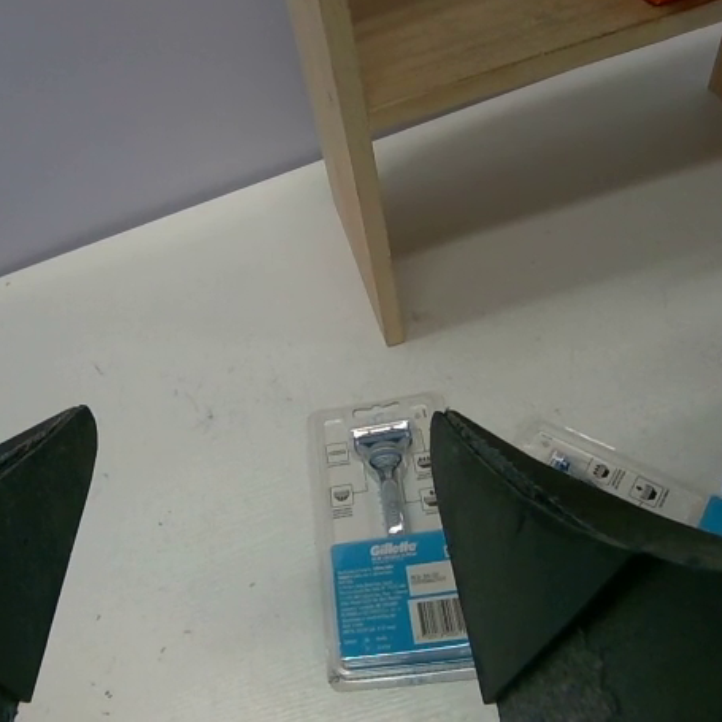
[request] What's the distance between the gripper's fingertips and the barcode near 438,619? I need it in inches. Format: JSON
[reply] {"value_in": 10.6}
